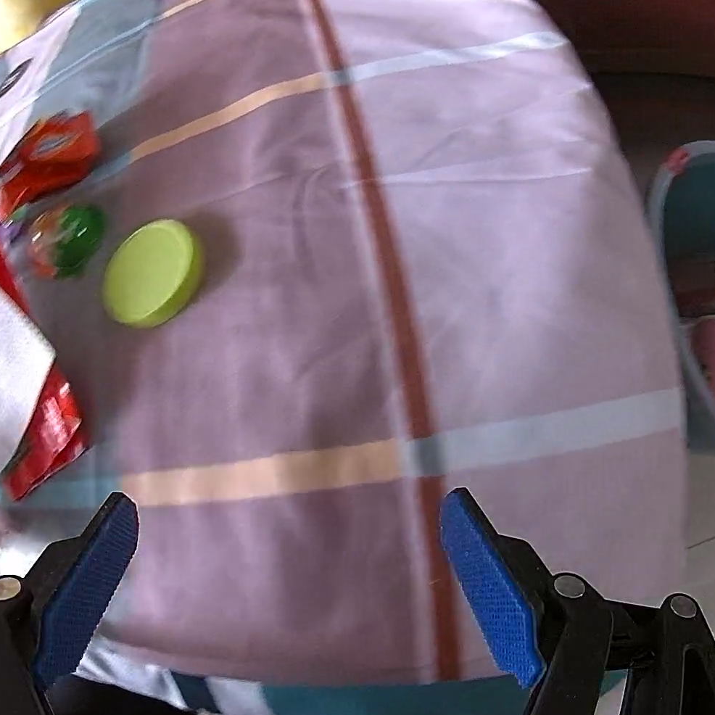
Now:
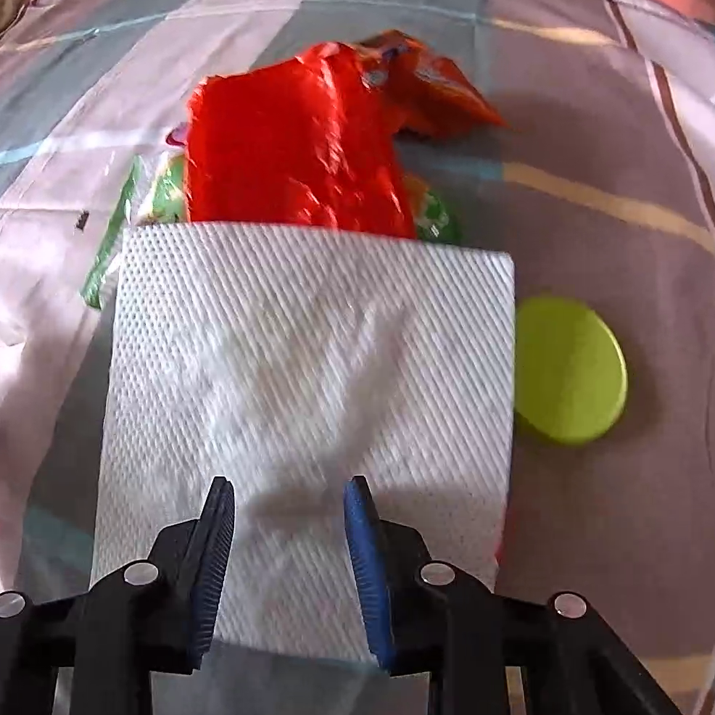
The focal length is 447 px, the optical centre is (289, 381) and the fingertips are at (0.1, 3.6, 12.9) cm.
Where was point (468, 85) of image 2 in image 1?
[85, 128]
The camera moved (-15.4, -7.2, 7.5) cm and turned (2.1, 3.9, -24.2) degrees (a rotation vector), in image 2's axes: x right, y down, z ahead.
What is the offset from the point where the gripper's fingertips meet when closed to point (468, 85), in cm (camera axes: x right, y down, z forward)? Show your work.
Same point in image 1: (85, 128)
Lens distortion: too large to triangulate
Depth ~ 17.1 cm
Right of the camera ~ 8.8 cm
Down from the camera ~ -14.5 cm
Offset = (right, down, depth) - fingertips = (8.8, -14.5, 17.1) - (0.1, 3.6, 12.9) = (8.7, -18.1, 4.2) cm
Between the fingers? no
